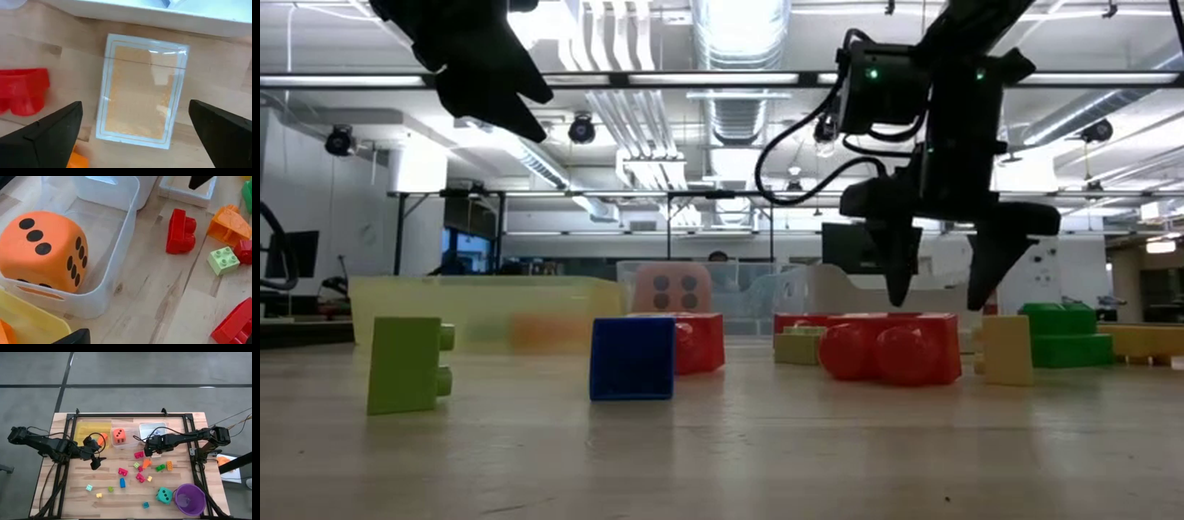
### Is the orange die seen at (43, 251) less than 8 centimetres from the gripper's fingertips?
No

